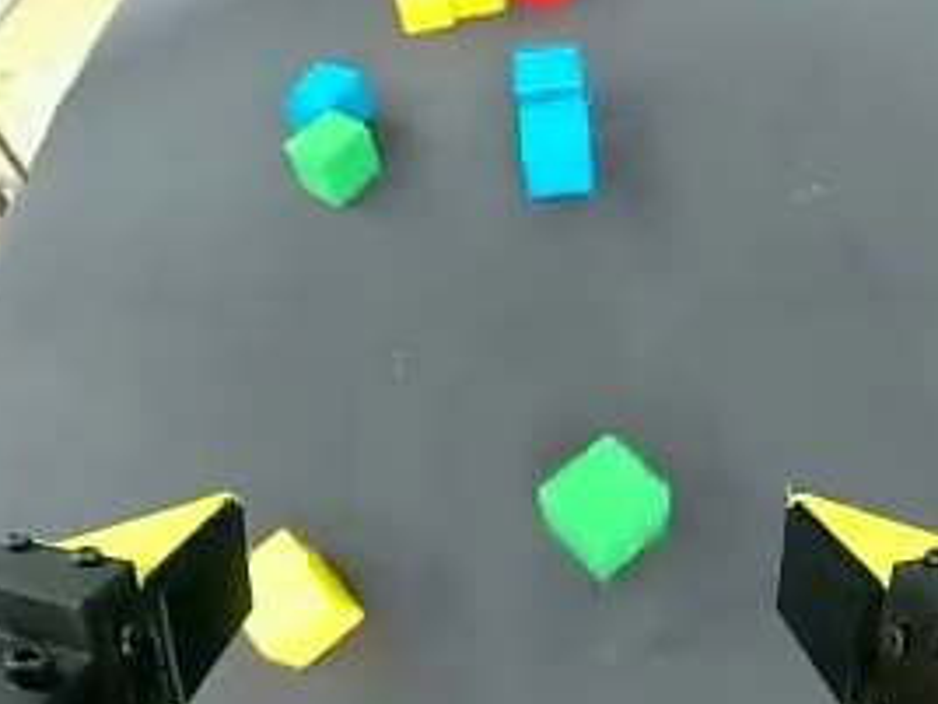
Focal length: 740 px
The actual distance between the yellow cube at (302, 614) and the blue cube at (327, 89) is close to 255mm.
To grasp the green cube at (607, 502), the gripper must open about 34mm.
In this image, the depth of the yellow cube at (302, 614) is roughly 196mm.
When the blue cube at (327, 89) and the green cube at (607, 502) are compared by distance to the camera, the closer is the green cube.
